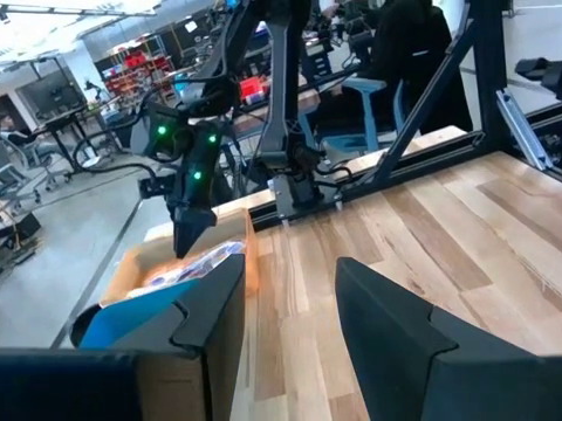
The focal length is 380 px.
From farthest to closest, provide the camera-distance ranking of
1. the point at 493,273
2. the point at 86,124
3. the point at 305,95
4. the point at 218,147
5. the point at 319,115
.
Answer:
the point at 86,124 > the point at 319,115 > the point at 305,95 > the point at 218,147 > the point at 493,273

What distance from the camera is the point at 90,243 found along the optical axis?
11.239ft

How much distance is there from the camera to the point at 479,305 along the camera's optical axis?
442 millimetres

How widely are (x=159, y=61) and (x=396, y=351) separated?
550.4 centimetres

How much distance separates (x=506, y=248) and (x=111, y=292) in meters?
0.59

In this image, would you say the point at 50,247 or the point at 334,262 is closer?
the point at 334,262

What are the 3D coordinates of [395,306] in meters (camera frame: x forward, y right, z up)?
(0.076, 0.022, -0.019)

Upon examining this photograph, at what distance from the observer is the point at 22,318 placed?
263.1 centimetres

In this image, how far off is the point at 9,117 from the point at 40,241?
184.8cm

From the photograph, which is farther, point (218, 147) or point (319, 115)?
point (319, 115)

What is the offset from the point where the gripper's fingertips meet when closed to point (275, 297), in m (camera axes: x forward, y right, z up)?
(0.460, -0.012, -0.111)

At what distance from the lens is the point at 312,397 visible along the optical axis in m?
0.41

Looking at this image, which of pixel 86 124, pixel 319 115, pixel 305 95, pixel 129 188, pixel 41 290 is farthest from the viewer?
pixel 86 124

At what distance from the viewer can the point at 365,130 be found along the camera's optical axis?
2071 mm

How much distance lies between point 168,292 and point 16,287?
338.4cm

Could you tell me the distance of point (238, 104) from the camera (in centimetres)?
58.5

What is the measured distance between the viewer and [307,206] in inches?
29.43

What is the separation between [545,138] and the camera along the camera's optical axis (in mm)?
726

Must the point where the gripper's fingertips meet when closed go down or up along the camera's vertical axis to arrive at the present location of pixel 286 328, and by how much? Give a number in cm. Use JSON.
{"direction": "down", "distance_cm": 13.8}

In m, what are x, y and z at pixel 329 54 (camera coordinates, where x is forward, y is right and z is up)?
(2.186, 0.273, 0.892)

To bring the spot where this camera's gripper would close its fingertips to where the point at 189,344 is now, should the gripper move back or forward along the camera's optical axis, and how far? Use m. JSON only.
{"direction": "back", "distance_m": 0.051}

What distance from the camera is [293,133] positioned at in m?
0.68

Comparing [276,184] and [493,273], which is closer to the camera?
[493,273]

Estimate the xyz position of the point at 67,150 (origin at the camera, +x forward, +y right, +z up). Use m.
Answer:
(5.055, -2.959, 0.836)

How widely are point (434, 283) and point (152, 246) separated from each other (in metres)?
0.52

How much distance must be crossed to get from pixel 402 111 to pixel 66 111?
4.67 m

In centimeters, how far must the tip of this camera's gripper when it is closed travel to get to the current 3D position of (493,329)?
38.8
